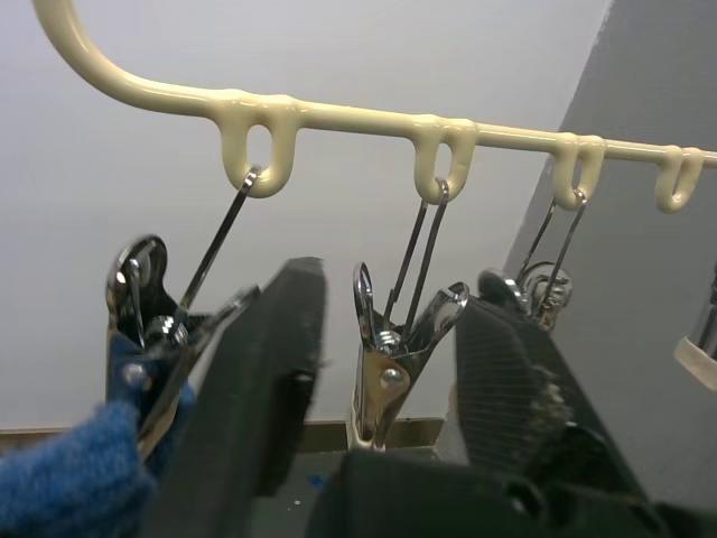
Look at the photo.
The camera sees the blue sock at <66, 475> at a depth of 7.7 centimeters.
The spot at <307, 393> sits 6.8 centimeters from the camera.
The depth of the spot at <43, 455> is 7.8 centimeters.
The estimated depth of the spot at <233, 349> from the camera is 6.6 centimeters.
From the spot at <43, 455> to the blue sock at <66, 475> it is 0.6 centimeters.
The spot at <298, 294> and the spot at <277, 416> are 2.7 centimeters apart.
